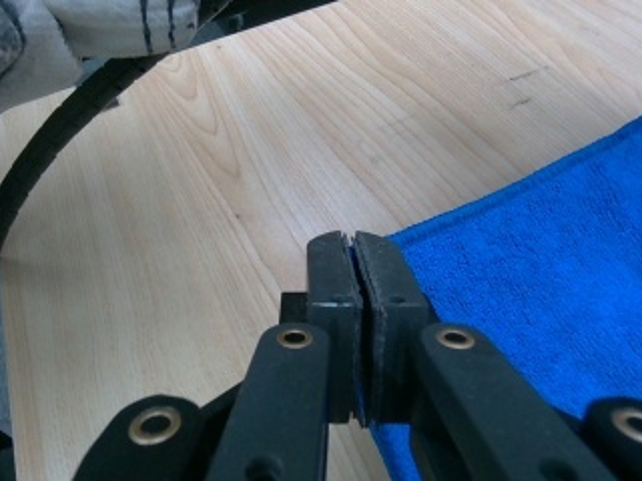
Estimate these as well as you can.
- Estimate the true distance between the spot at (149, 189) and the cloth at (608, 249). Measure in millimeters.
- The cloth at (608, 249) lies at a distance from the spot at (149, 189) of about 228 mm.
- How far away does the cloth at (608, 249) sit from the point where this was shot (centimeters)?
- The depth of the cloth at (608, 249) is 19.6 cm.
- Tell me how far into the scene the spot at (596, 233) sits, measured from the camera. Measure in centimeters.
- The camera sees the spot at (596, 233) at a depth of 20.0 cm.
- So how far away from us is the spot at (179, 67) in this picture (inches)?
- The spot at (179, 67) sits 11.9 in from the camera.
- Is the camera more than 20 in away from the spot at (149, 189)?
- no
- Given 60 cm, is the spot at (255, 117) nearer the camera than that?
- yes
